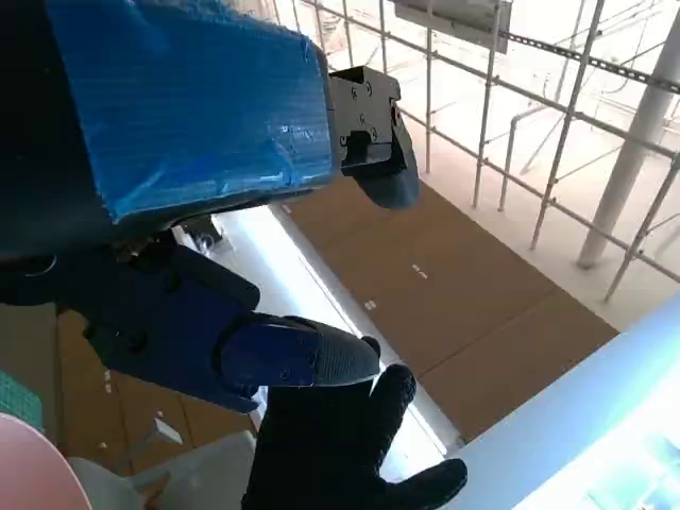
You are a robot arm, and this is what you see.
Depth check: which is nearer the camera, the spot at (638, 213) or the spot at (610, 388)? The spot at (610, 388)
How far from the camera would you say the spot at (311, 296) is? 2.67 m
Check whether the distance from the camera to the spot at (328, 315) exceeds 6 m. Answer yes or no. No
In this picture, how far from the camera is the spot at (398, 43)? 3.35 m
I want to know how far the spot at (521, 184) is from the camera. 2.85 m
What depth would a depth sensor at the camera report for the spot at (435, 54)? 3.08 m
